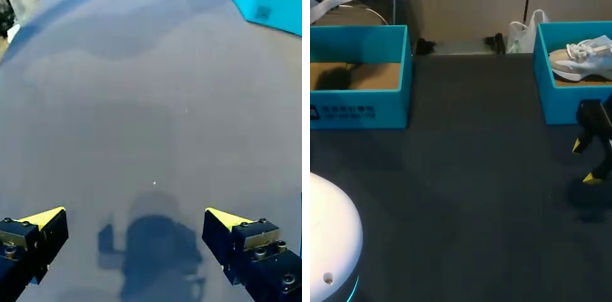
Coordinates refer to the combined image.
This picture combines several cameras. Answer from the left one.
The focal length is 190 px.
10 cm — is the bench at x=150, y=82 closer than that to the camera? True or false?
False.
From where the camera is, is the point at x=77, y=183 the more distant one compared to the point at x=77, y=48? True or false?
False.
What's the range from the camera to the point at x=138, y=83? (in centimeters)
About 30 cm.
Is the point at x=198, y=58 at less than 10 cm from the camera? True or false?
False.
Roughly how far is the point at x=131, y=58 from the bench at x=150, y=82 in the actual scene? (in centimeters)
approx 7 cm
Quick one: depth of the point at x=70, y=247? (in centimeters)
Looks like 23 cm.
For the point at x=131, y=58 and the point at x=64, y=160, which is farther from the camera?
The point at x=131, y=58 is more distant.
